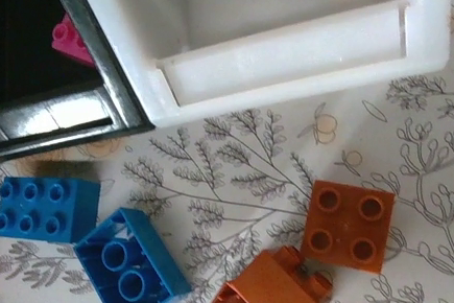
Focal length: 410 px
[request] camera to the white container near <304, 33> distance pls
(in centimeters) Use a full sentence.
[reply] The white container near <304, 33> sits 14.8 cm from the camera.
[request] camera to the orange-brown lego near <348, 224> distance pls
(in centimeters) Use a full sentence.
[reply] The orange-brown lego near <348, 224> sits 15.8 cm from the camera.
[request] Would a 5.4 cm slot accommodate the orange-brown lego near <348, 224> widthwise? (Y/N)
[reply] Y
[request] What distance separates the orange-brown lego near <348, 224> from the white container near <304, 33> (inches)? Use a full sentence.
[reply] The 3D distance between the orange-brown lego near <348, 224> and the white container near <304, 33> comes to 2.9 in.
